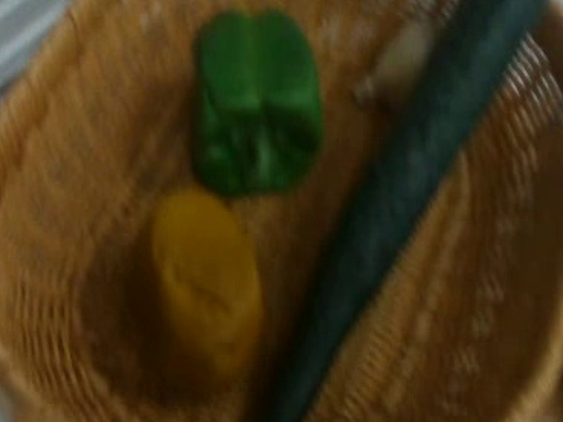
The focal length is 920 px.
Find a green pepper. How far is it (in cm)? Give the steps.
Position in the image: (255, 99)
Edge pixels: (258, 12), (258, 195)
Apparent size = 195 − 12 = 183 px
True size ≈ 9.3 cm
Distance from the camera = focal length × true size ÷ apparent size = 920 × 9.3 ÷ 183 = 46.8 cm
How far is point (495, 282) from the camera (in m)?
0.44
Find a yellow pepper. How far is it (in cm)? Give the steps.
Position in the image: (206, 290)
Edge pixels: (189, 187), (227, 385)
Apparent size = √((227 − 189)² + (385 − 187)²) = 202 px
True size ≈ 9.4 cm
Distance from the camera = focal length × true size ÷ apparent size = 920 × 9.4 ÷ 202 = 42.8 cm
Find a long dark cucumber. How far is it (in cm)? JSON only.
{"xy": [392, 206], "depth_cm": 41.8}
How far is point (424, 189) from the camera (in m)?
0.42
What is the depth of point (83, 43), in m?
0.47
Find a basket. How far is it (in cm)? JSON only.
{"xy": [104, 419], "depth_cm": 41.7}
